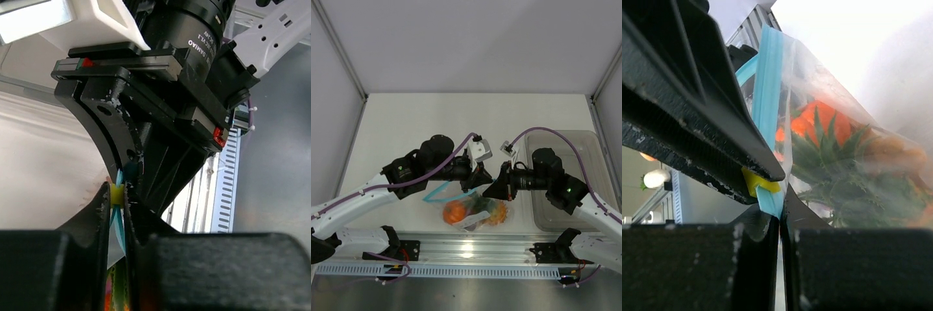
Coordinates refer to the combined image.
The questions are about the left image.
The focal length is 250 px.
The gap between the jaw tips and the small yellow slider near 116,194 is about 0.9 centimeters.
